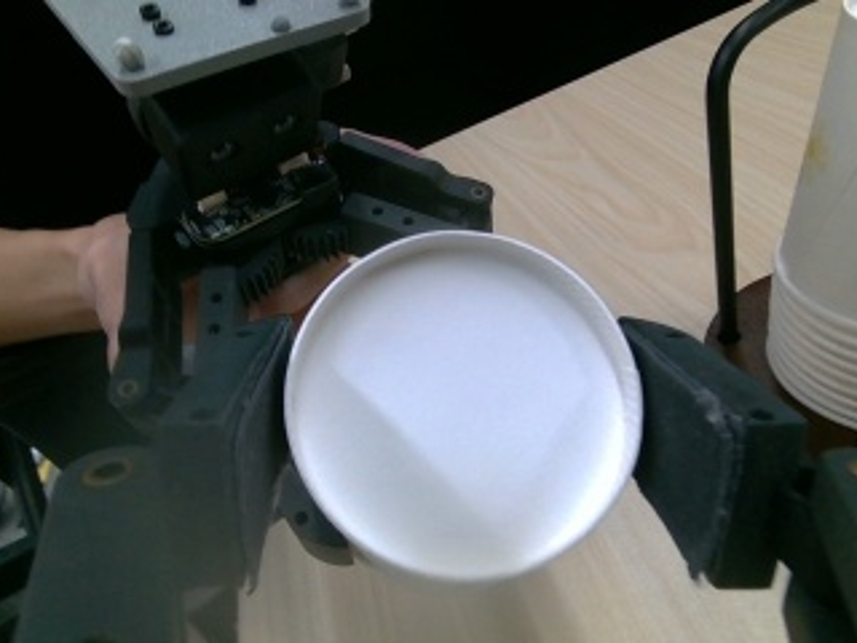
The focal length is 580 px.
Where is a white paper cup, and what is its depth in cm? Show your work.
Position in the image: (461, 403)
Opposite edges: (351, 266), (571, 543)
Size in the image = √((571 - 351)² + (543 - 266)²) = 354 px
True size ≈ 5.0 cm
Depth = focal length × true size / size in the image = 580 × 5.0 / 354 = 8.2 cm
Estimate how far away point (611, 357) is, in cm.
8.7
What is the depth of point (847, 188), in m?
0.149
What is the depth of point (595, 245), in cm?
31.9
